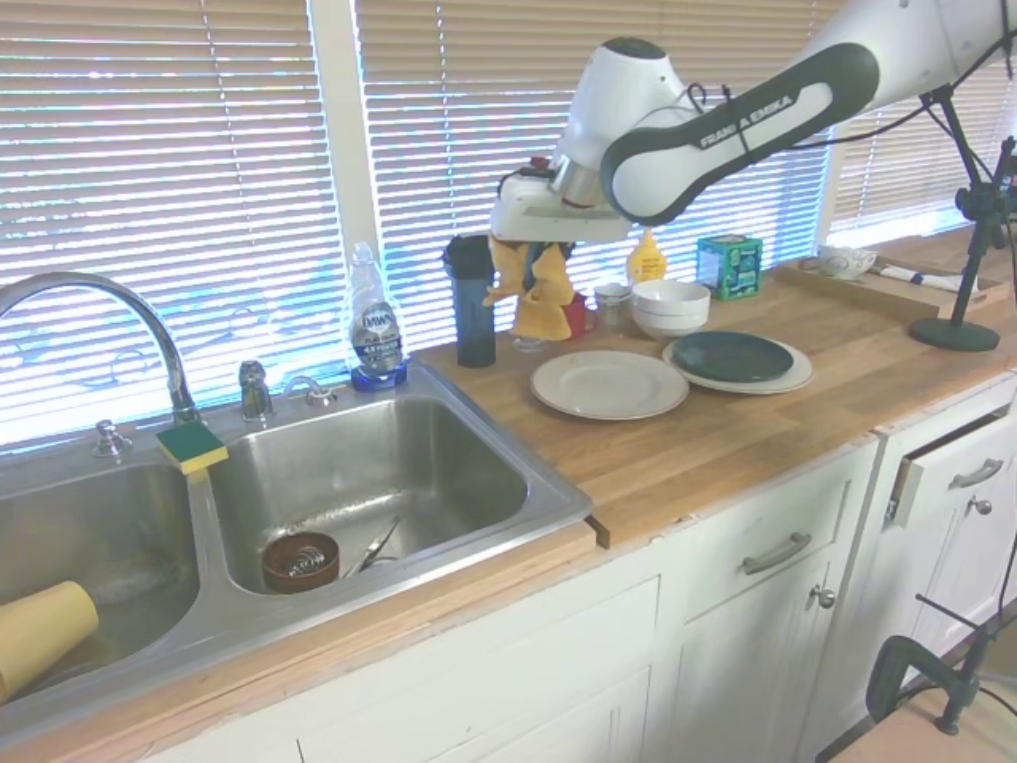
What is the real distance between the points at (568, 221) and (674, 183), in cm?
21.9
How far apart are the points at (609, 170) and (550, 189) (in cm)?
13.9
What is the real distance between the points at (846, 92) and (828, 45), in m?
0.04
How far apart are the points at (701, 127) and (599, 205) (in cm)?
23.2
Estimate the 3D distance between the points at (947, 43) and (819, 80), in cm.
9.9
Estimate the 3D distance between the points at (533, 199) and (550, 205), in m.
0.03
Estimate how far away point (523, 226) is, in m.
0.80
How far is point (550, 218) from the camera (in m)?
0.81
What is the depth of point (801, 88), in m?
0.54
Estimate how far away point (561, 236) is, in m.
0.83
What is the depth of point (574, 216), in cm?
81.5
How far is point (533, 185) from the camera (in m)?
0.77
